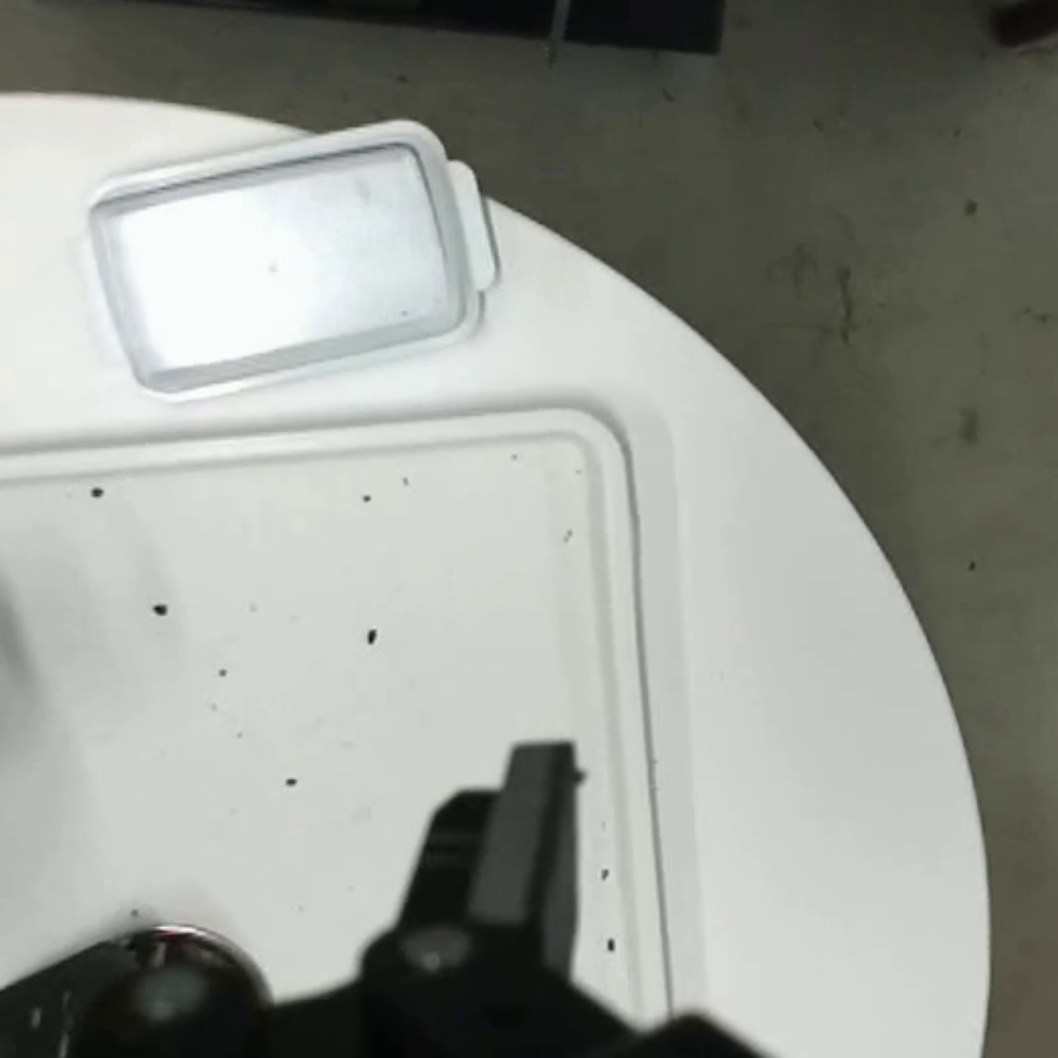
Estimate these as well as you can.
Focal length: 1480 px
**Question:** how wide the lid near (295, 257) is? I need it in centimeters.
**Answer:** roughly 9.3 cm

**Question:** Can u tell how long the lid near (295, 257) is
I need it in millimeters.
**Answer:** About 167 mm.

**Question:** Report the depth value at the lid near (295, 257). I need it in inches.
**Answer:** Looks like 25.3 in.

